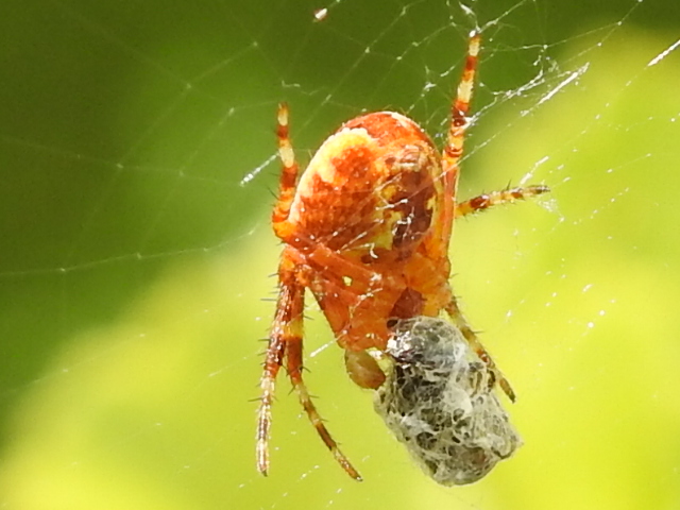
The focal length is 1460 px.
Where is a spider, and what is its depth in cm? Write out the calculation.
Location: (368, 244)
Edge pixels: (266, 474), (470, 34)
Apparent size = sqrt((470 - 266)^2 + (474 - 34)^2) = 485 px
True size: about 1.9 cm
Distance from the camera = focal length * true size / apparent size = 1460 * 1.9 / 485 = 5.7 cm
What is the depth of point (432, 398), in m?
0.054
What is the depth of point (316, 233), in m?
0.057
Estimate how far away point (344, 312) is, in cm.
5.8
